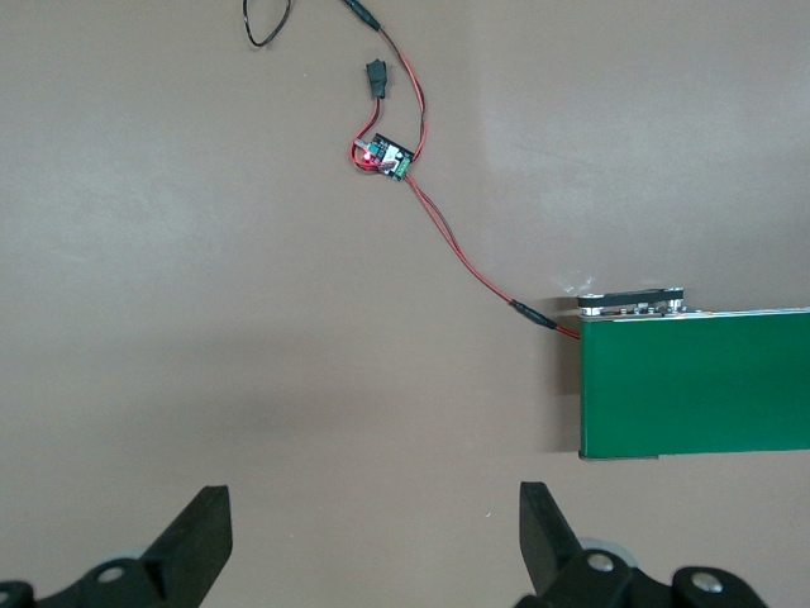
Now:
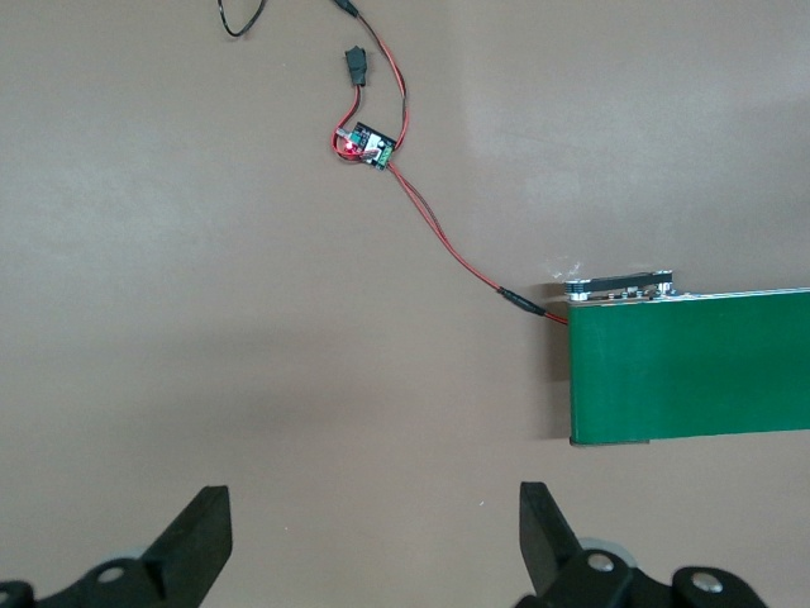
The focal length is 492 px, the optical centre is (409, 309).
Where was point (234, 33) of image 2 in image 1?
[258, 43]
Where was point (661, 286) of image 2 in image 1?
[672, 303]
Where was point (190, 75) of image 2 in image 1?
[212, 82]
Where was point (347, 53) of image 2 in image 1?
[368, 66]
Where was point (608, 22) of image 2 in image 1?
[625, 42]
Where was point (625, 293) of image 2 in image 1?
[637, 309]
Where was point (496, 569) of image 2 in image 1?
[501, 581]
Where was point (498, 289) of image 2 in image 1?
[510, 301]
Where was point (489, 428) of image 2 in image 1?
[497, 440]
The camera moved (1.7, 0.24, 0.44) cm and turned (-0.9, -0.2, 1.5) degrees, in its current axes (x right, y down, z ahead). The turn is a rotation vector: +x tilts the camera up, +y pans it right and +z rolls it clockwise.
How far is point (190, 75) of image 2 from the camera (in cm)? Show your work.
Same point in image 1: (212, 82)
Lens distortion: small
Corrected for the turn = (212, 82) rotated by (0.9, 0.2, -1.5) degrees = (207, 78)
Parallax in x = 207 − 190 = 17 px
Pixels from centre = 207 − 409 = -202 px
Depth = (focal length × move right − pixels from centre × move ahead) / parallax = (492 × 1.7 − (-202) × 0.44) / 17 = (836.4 − (-88.88)) / 17 = 925.28 / 17 = 54.4 cm
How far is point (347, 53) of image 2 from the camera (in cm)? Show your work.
Same point in image 1: (368, 66)
Lens distortion: small
Corrected for the turn = (368, 66) rotated by (0.9, 0.2, -1.5) degrees = (363, 58)
Parallax in x = 363 − 347 = 16 px
Pixels from centre = 363 − 409 = -46 px
Depth = (focal length × move right − pixels from centre × move ahead) / parallax = (492 × 1.7 − (-46) × 0.44) / 16 = (836.4 − (-20.24)) / 16 = 856.64 / 16 = 53.5 cm
